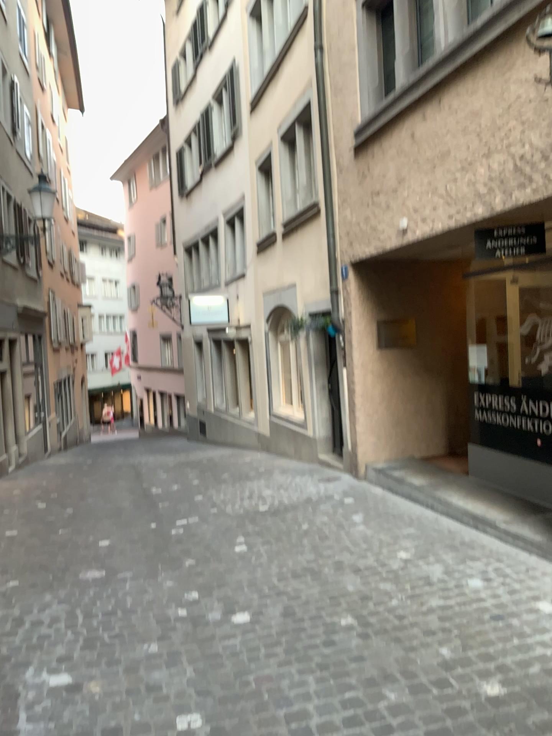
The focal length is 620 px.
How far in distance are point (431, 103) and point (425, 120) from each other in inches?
5.2

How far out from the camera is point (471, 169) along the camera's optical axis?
459 cm

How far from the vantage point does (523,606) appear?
3.48 meters

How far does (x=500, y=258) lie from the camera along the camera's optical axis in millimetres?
4879

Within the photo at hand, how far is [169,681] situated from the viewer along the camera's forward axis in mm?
2963

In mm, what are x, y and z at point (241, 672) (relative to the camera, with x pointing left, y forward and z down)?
(174, 3016, 1496)

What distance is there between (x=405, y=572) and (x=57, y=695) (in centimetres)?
225

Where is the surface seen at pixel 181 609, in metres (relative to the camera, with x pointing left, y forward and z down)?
(0.59, 3.81, 1.50)

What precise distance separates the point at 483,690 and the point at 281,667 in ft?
3.10

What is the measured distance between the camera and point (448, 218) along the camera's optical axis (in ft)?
16.1

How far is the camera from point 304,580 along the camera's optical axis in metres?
4.13

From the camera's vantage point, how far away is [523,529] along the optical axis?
472 cm

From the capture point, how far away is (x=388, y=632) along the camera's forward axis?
330 centimetres

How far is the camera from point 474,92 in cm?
450

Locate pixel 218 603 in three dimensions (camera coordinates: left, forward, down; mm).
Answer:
(367, 3867, 1487)
